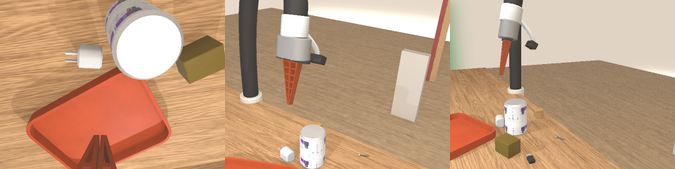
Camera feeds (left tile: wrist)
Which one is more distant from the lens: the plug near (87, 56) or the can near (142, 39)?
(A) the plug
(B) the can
(A)
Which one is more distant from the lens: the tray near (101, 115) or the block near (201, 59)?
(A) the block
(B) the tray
(B)
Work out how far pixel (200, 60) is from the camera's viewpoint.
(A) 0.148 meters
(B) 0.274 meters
(B)
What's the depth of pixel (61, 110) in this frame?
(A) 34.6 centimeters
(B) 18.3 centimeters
(A)
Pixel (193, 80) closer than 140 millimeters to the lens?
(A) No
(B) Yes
(A)
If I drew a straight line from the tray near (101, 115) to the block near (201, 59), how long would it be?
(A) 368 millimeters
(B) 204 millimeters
(B)
